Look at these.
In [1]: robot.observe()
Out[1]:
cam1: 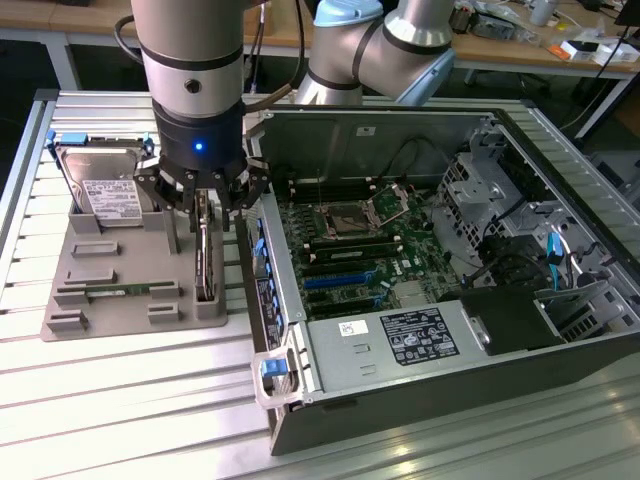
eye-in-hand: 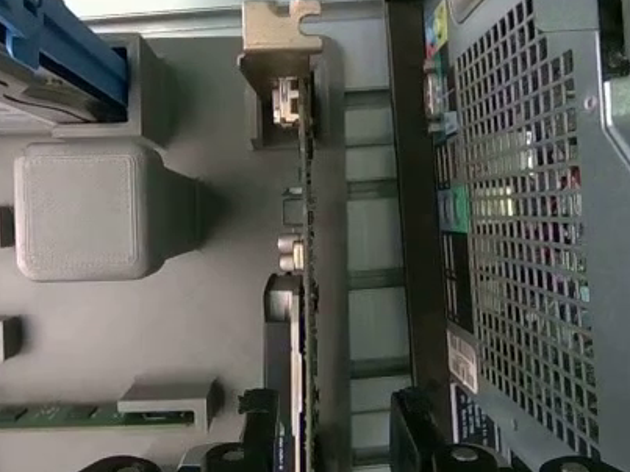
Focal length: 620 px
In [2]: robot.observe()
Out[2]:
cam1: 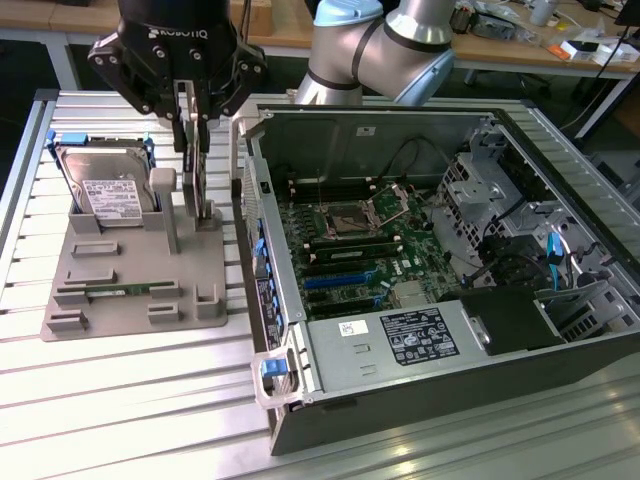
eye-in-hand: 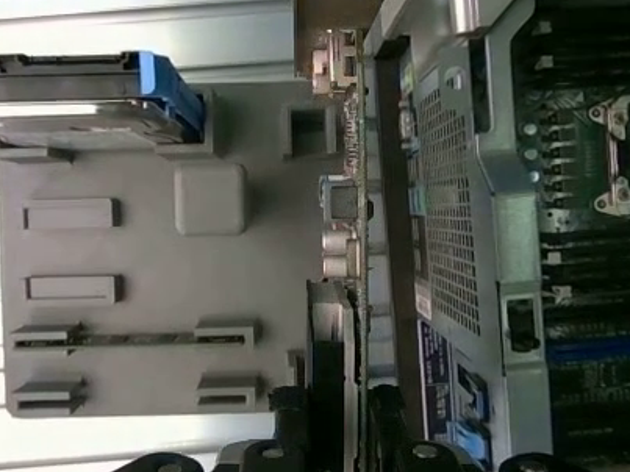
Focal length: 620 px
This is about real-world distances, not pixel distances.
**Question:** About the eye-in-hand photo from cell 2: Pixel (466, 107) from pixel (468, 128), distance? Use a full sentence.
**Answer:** The actual distance between pixel (466, 107) and pixel (468, 128) is close to 0.9 cm.

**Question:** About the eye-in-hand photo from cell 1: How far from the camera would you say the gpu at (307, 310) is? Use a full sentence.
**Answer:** Measured from the camera, the gpu at (307, 310) is 19.0 cm away.

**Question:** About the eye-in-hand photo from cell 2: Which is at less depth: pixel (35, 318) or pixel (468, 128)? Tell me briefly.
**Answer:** Depth-wise, of pixel (35, 318) and pixel (468, 128), the nearer is pixel (468, 128).

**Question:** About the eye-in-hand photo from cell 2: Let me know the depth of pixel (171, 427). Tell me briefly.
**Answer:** The depth of pixel (171, 427) is 39.5 cm.

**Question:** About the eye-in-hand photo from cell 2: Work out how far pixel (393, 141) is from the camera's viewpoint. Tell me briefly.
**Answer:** The image puts pixel (393, 141) at a depth of 37.5 cm.

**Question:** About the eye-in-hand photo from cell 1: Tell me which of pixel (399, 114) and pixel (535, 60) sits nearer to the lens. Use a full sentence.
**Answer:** In the comparison between pixel (399, 114) and pixel (535, 60), the closer to the camera is pixel (535, 60).

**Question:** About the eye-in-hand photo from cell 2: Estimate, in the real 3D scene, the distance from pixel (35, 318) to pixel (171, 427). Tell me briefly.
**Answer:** Pixel (35, 318) and pixel (171, 427) are 11.0 cm apart.

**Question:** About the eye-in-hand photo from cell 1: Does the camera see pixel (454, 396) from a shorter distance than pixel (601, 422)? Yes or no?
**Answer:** no

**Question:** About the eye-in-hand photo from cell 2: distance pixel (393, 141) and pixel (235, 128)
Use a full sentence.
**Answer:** The segment joining pixel (393, 141) and pixel (235, 128) has a length of 9.8 cm.

